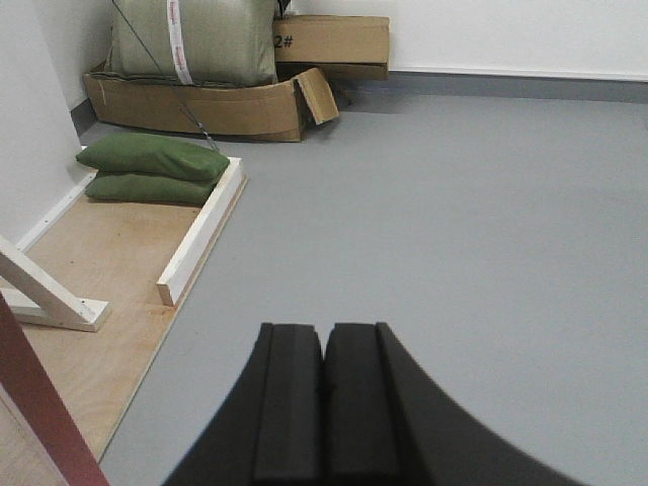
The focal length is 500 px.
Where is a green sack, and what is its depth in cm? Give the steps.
Pixel: (119, 152)
Edge pixels: (86, 148), (228, 163)
Size in pixels = √((228 - 86)² + (163 - 148)²) = 143 px
True size ≈ 47.3 cm
Distance from the camera = focal length · true size / size in pixels = 500 · 47.3 / 143 = 165.4 cm
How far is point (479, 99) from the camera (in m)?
2.363
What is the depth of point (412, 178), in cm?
184.2
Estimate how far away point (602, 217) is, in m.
1.627
